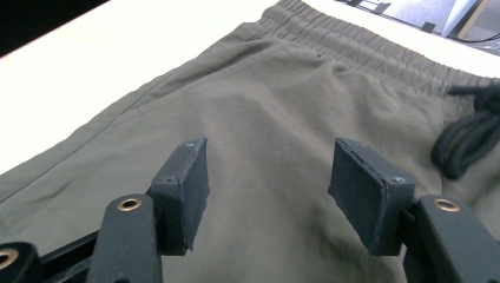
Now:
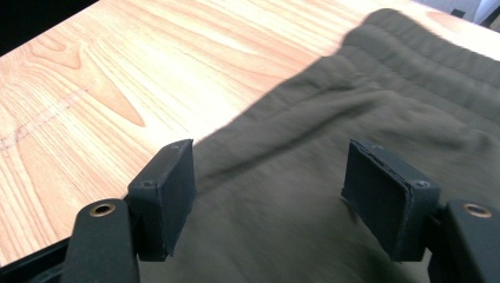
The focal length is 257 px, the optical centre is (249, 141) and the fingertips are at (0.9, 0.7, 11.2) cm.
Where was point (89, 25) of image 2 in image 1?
[96, 20]
